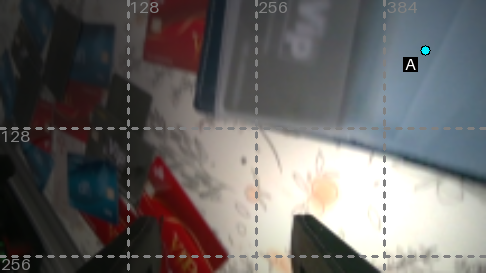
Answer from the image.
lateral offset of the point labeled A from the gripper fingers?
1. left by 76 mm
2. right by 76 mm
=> 2.
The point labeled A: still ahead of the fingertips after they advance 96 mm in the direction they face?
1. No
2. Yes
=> 1.
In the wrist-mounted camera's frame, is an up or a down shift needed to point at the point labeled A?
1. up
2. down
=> 1.
